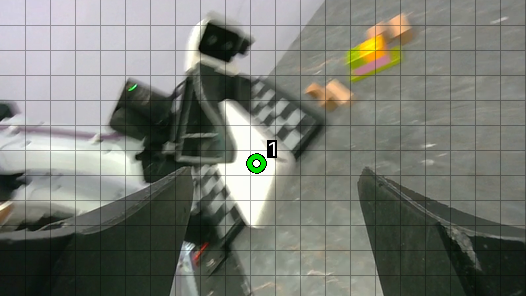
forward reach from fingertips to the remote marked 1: 1.0 inches.
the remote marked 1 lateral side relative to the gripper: Left.
